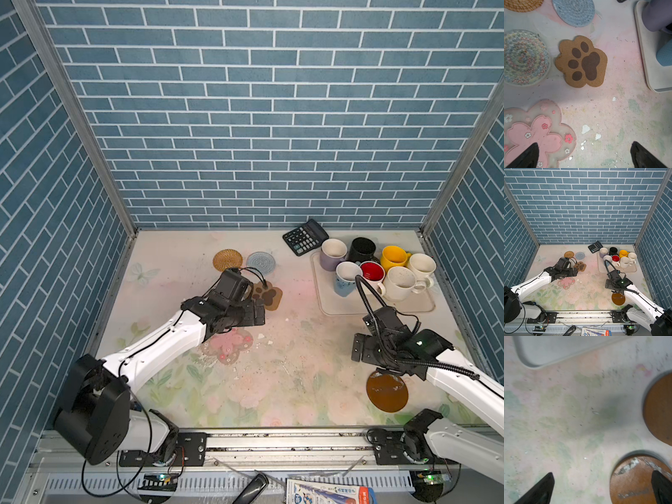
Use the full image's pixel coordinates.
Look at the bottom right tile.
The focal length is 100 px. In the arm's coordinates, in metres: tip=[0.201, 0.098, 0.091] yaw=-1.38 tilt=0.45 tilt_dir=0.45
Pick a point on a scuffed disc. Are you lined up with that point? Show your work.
Scuffed disc: pixel (634, 481)
Going straight down, the gripper lands at: (606, 448)
Error right in the picture ~ 0.046 m
Error up in the picture ~ -0.048 m
Picture right, in the arm's axes = (cos(yaw), sin(yaw)) = (cos(-1.38), sin(-1.38)) = (0.190, -0.982)
Picture up, in the arm's axes = (-sin(yaw), cos(yaw)) = (0.982, 0.190)
Move = error right * picture right + error up * picture up = 0.046 * (0.190, -0.982) + (-0.048) * (0.982, 0.190) = (-0.038, -0.054) m
New position = tip + move = (0.201, 0.098) + (-0.038, -0.054) = (0.163, 0.044) m
Distance to move = sqrt((-0.038)**2 + (-0.054)**2) = 0.066 m
Lined up (within 0.02 m)? 0.066 >= 0.02, so no
